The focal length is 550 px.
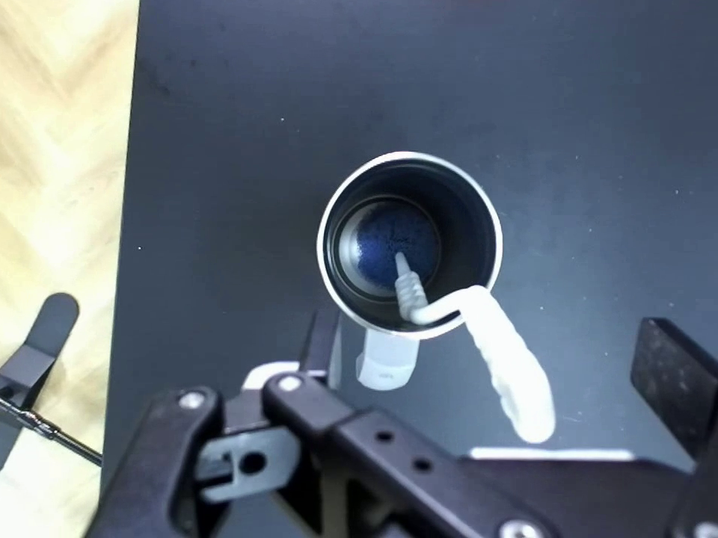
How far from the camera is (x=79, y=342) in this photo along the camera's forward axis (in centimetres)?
122.0

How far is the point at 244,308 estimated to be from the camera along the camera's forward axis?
48.2 centimetres

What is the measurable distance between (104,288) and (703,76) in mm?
1153

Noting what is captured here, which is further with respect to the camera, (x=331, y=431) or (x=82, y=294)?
(x=82, y=294)

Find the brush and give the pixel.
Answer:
(488, 325)

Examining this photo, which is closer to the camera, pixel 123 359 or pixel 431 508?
pixel 431 508

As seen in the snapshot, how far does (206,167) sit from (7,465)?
3.633 feet

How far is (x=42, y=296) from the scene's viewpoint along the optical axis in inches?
48.01

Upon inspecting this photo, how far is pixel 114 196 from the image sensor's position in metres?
1.211

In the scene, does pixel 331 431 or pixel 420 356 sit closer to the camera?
pixel 331 431

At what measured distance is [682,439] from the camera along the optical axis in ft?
0.432

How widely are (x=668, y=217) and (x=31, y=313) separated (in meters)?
1.238

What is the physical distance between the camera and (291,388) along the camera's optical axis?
0.376ft

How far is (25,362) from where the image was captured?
1.192 metres

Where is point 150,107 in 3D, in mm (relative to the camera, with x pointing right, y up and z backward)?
(-177, 138, -478)

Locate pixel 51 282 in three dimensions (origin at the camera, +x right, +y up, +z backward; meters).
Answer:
(-0.660, -0.028, -1.218)

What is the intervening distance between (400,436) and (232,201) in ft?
1.354

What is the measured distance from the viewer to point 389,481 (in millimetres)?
82
